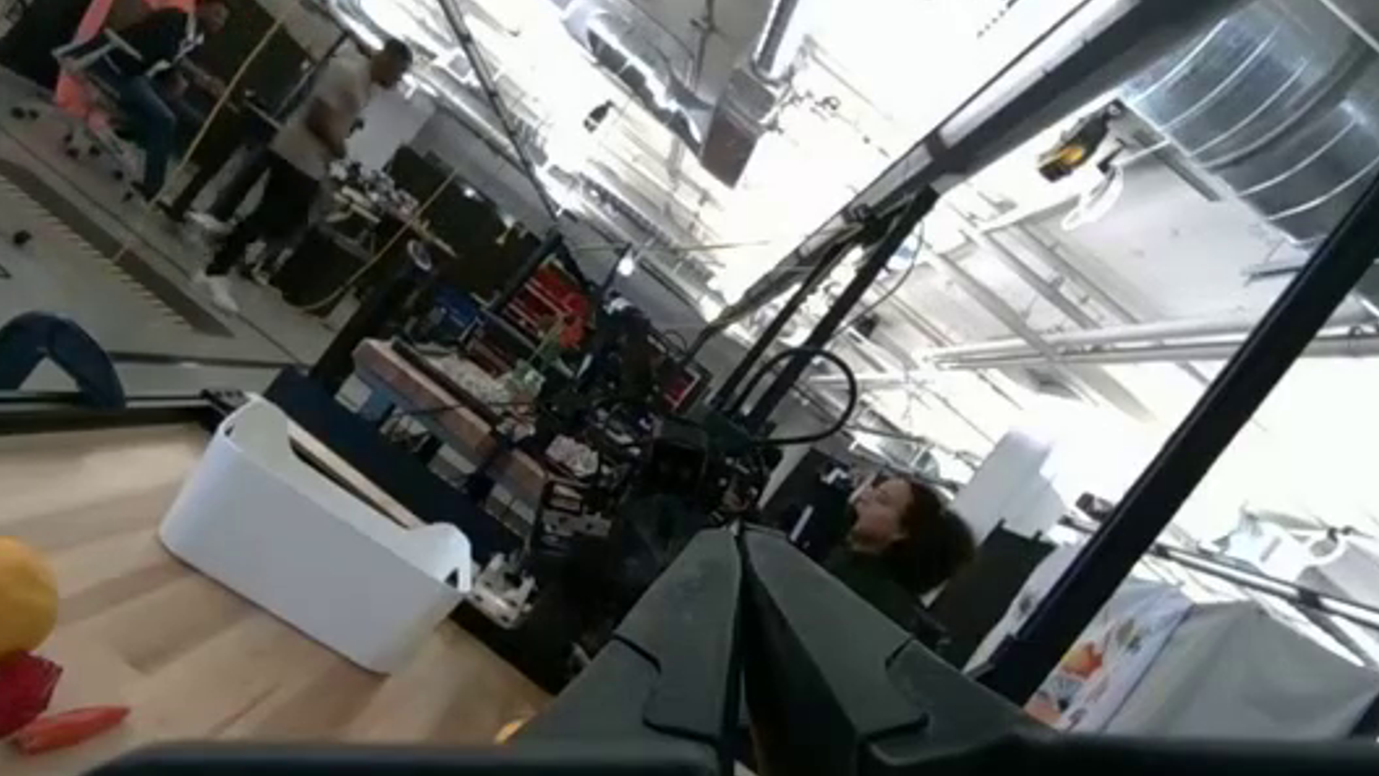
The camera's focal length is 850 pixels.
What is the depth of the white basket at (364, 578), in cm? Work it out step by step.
Physical size: about 18.1 cm
Edges: (198, 463), (436, 624)
Apparent size = sqrt((436 - 198)^2 + (624 - 463)^2) = 287 px
Distance from the camera = focal length * physical size / apparent size = 850 * 18.1 / 287 = 53.6 cm
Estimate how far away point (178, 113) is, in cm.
448.9
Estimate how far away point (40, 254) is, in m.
3.37
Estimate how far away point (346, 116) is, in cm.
478.1
